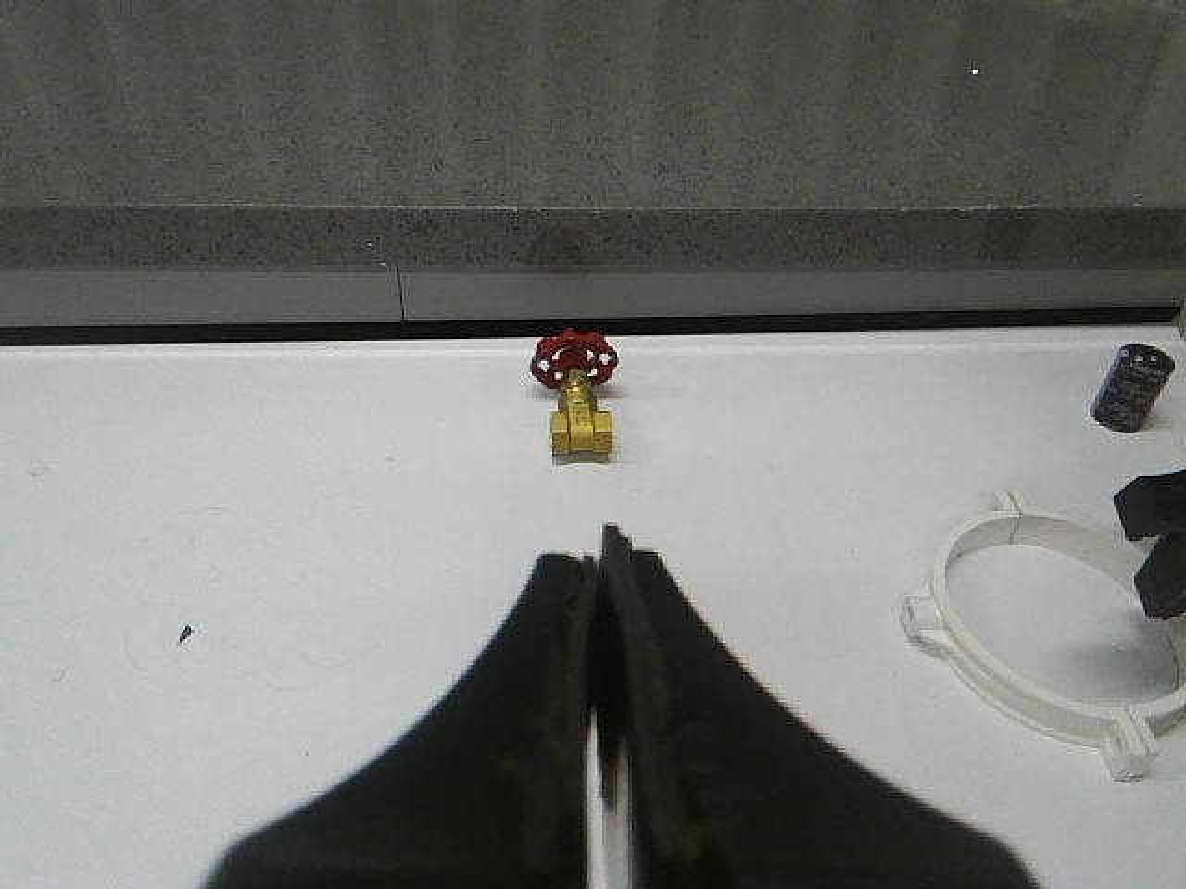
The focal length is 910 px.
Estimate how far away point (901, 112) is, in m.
0.672
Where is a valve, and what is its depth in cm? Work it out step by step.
Position in the image: (575, 362)
Opposite edges: (574, 330), (574, 452)
Span in the image = 452 - 330 = 122 px
Physical span ≈ 7.3 cm
Distance from the camera = focal length · physical span / span in the image = 910 · 7.3 / 122 = 54.5 cm
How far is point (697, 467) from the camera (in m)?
0.510
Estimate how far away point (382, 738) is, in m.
0.375
